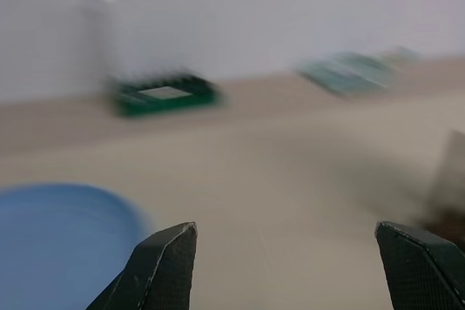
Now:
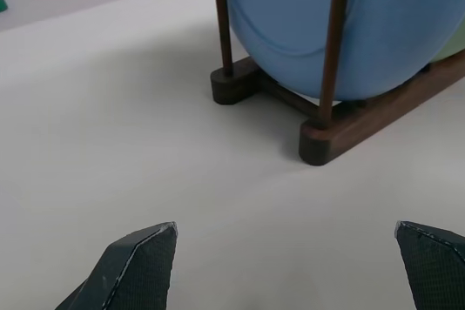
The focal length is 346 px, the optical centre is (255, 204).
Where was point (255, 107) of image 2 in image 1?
hidden
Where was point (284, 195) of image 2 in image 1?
out of view
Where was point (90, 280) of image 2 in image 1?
on the gripper
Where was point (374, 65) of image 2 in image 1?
out of view
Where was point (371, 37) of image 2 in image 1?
out of view
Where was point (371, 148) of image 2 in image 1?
out of view
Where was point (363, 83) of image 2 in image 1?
out of view
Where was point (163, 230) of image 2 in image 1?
on the gripper
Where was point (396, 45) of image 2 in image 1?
out of view
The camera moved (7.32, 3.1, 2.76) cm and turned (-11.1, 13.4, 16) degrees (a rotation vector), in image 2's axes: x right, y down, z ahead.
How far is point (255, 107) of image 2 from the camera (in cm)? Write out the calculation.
Match in image 1: hidden, so can't triangulate
Estimated depth ~ 25.8 cm
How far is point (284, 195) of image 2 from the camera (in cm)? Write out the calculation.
Match in image 1: out of view, so can't triangulate
Estimated depth ~ 19.5 cm
